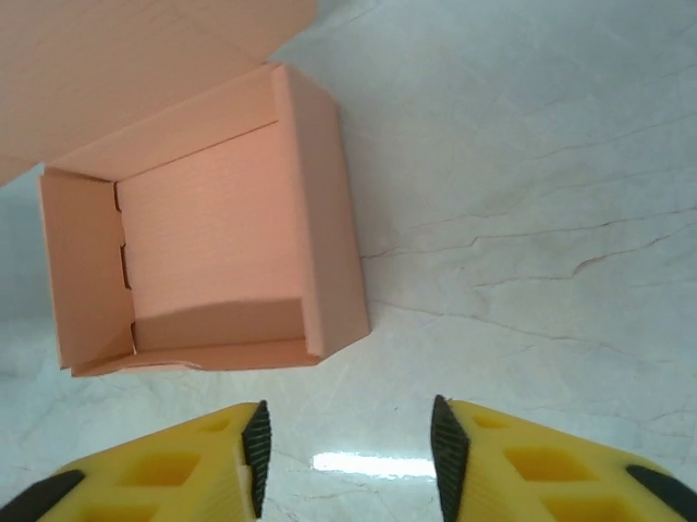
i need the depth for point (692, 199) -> 5.0 inches
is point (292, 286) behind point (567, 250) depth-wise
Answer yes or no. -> Yes
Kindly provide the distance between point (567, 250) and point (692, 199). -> 1.4 inches
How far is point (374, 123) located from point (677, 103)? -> 3.9 inches
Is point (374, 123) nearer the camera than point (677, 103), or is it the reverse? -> Point (677, 103)
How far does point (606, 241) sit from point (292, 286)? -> 4.8 inches
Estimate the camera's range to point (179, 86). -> 5.9 inches
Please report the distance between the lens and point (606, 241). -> 5.4 inches
